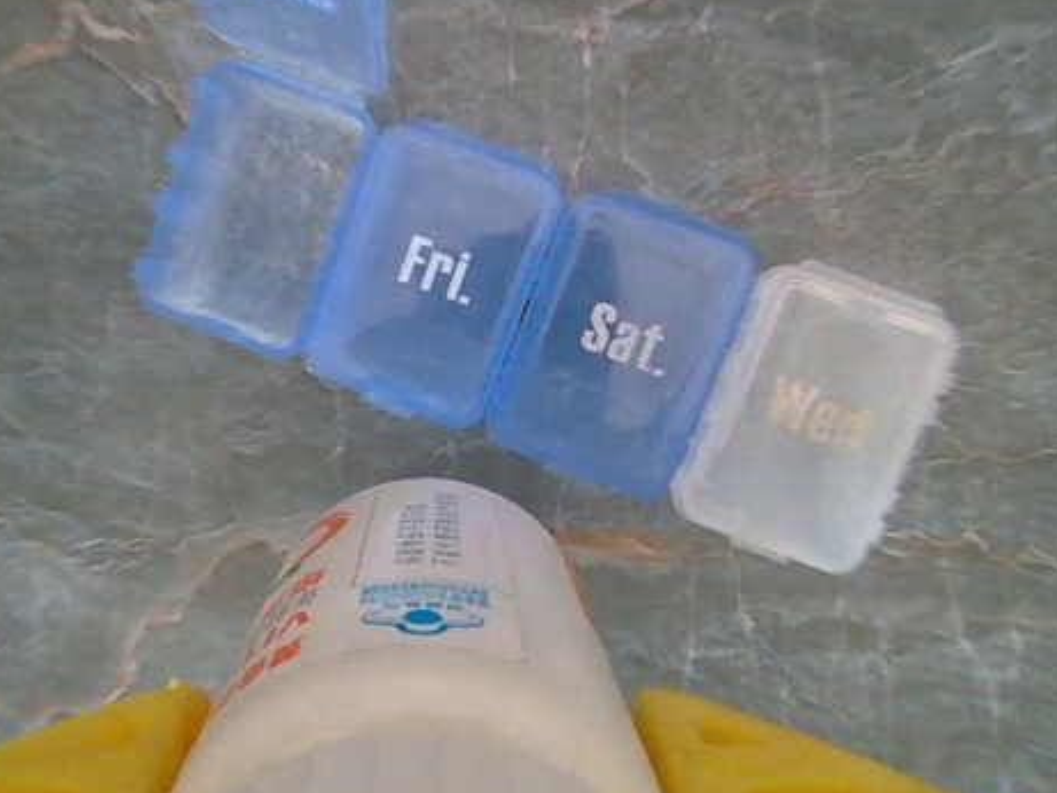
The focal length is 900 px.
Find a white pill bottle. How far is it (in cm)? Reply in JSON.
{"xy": [418, 782], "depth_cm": 6.1}
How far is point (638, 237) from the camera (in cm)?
12.7
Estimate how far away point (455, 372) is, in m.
0.130
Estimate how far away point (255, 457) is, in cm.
15.8
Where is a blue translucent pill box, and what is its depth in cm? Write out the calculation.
Location: (418, 260)
Endpoints: (205, 74), (944, 389)
Apparent size = √((944 - 205)² + (389 - 74)²) = 803 px
Physical size ≈ 11.6 cm
Distance = focal length × physical size / apparent size = 900 × 11.6 / 803 = 13.0 cm
